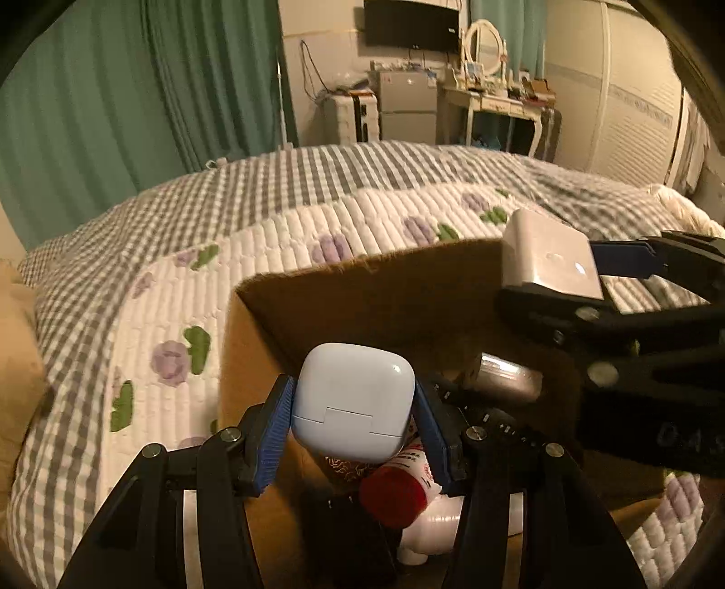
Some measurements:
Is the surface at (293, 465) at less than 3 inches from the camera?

no

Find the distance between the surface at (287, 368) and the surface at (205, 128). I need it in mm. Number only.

2217

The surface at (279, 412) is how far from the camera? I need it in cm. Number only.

9.3

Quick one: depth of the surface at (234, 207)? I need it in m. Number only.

0.349

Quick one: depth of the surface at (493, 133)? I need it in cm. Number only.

180.1

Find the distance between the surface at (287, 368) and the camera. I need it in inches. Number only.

7.5

